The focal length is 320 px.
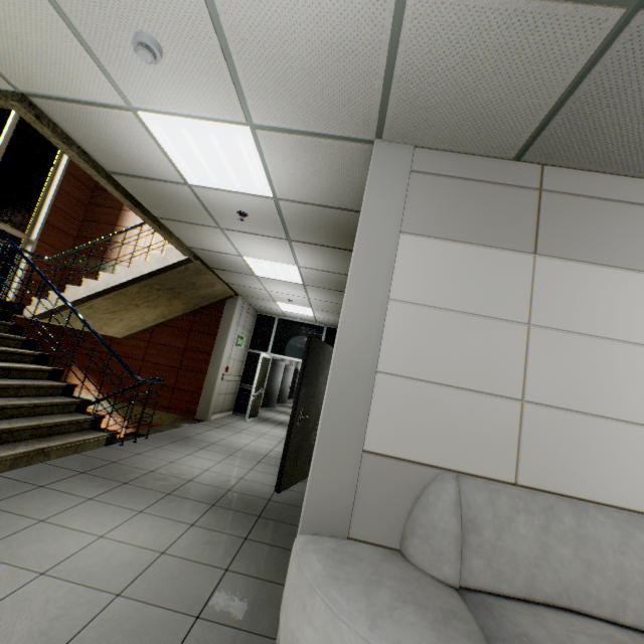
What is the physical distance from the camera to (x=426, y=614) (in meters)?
1.32

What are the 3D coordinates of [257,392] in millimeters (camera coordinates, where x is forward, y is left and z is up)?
(9445, 1904, -2081)

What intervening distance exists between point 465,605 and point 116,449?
4.67 meters

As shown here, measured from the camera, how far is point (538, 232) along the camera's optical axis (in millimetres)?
2240

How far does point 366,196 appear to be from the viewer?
91.6 inches

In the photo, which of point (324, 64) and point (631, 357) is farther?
point (631, 357)

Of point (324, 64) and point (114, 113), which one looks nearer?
point (324, 64)

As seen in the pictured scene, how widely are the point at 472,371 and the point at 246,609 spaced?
207 centimetres

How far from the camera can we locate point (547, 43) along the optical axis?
159cm

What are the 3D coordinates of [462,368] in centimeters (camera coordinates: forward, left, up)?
(208, -91, -30)

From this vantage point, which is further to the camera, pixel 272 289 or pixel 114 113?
pixel 272 289

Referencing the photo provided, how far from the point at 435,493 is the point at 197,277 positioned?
622 centimetres

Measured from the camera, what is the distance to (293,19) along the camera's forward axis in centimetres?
171

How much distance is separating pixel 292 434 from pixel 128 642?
262 cm

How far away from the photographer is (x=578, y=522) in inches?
67.9

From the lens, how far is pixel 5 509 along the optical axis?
100 inches

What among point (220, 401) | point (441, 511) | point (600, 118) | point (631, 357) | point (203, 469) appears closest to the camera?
point (441, 511)

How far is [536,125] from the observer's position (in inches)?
79.7

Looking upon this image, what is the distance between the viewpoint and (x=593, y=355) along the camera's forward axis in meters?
2.06

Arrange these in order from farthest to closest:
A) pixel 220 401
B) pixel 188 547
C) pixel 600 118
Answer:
pixel 220 401 > pixel 188 547 > pixel 600 118

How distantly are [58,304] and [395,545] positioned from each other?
6762 millimetres

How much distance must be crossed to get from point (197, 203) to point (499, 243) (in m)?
3.40

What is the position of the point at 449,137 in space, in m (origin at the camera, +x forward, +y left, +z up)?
(2.25, -0.89, 1.29)
